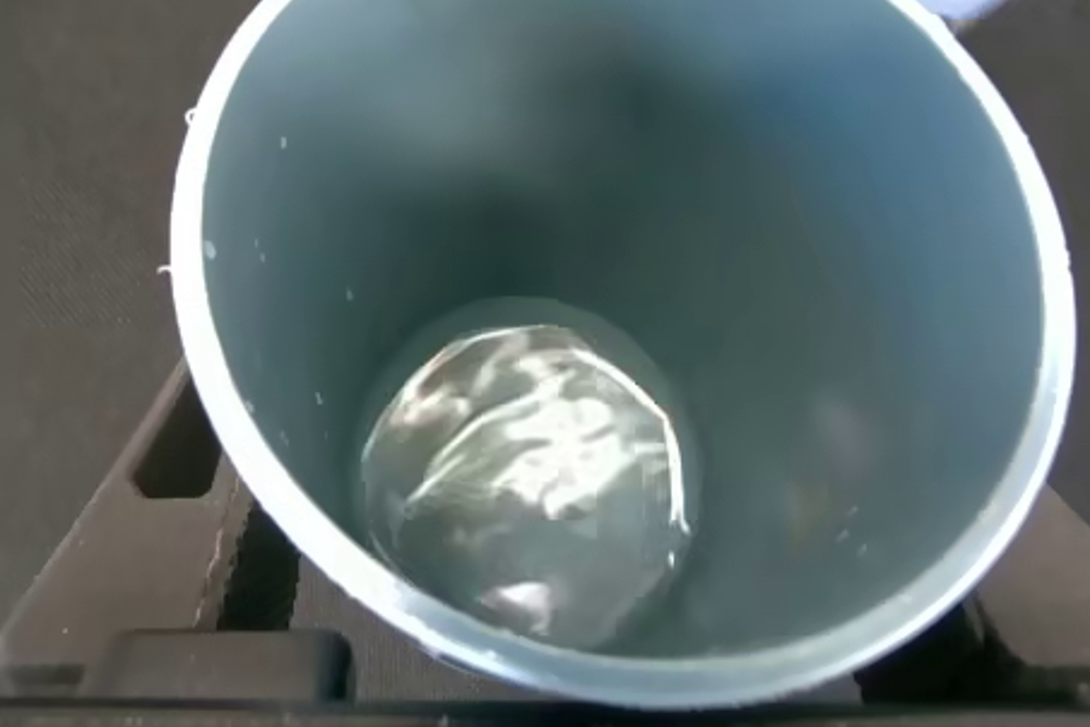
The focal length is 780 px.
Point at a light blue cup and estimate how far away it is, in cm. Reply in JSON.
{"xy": [795, 131], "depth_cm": 9.0}
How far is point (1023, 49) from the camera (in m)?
0.251
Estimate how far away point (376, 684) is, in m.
0.210
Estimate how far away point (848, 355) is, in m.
0.091
